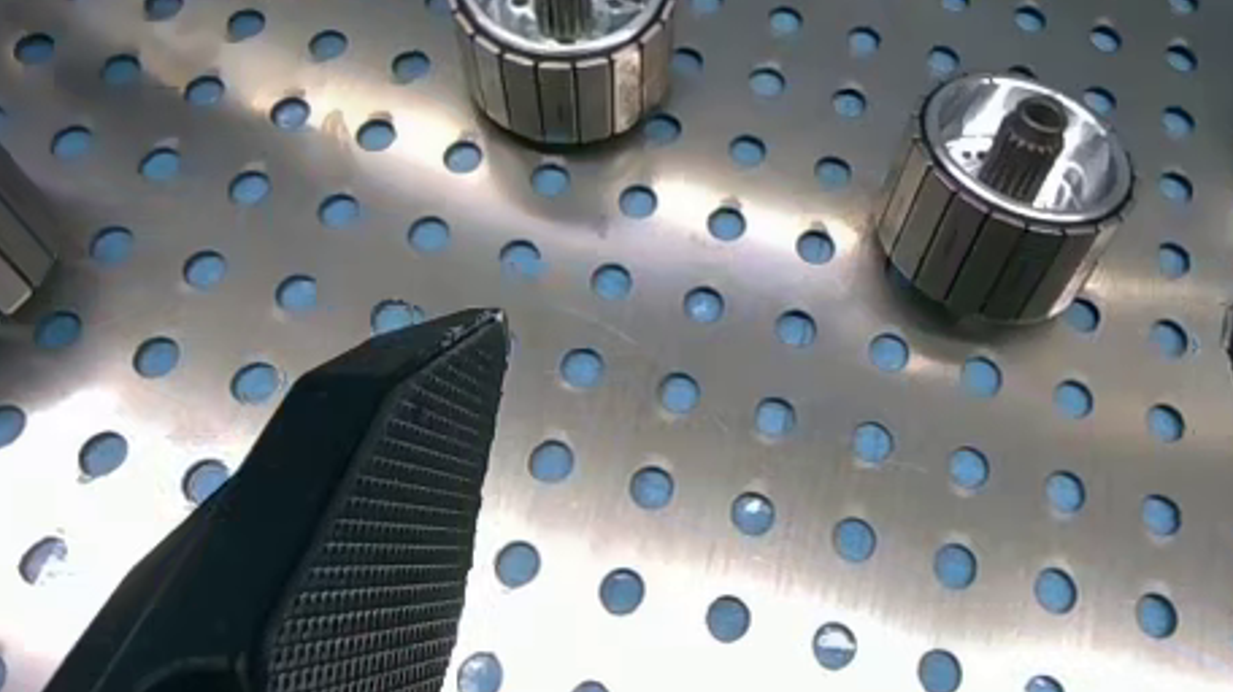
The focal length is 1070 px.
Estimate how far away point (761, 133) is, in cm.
19.5
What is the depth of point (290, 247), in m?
0.173
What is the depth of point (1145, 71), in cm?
21.3
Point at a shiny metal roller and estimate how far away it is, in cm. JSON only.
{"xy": [1009, 193], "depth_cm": 16.2}
